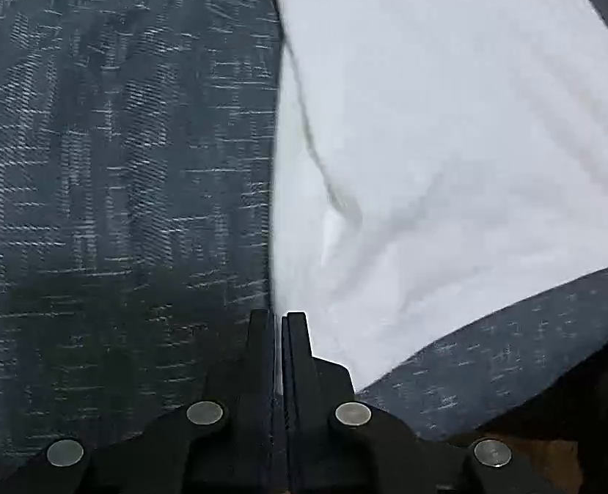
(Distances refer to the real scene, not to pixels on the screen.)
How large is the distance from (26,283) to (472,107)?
21.0 centimetres

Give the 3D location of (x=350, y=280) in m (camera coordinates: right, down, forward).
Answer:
(0.017, 0.012, 0.165)

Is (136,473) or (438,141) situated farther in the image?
(438,141)

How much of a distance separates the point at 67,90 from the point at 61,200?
3.7 centimetres

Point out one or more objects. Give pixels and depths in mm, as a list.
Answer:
- white long-sleeved shirt (457, 56): 217 mm

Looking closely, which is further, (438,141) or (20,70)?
(438,141)

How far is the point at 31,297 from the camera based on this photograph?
114 millimetres

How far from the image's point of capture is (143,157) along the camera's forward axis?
0.448 ft

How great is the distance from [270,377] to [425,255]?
4.29 inches

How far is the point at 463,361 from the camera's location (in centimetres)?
18.8

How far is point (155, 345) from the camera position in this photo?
131 mm

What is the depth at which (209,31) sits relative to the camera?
155 millimetres

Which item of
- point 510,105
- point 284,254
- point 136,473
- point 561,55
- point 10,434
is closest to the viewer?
point 136,473

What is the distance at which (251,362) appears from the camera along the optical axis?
0.10 m

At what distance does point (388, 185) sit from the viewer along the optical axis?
17.7 centimetres

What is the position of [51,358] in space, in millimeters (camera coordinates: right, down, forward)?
(-72, 34, 114)

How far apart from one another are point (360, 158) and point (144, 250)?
0.290ft

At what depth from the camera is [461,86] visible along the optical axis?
213 millimetres
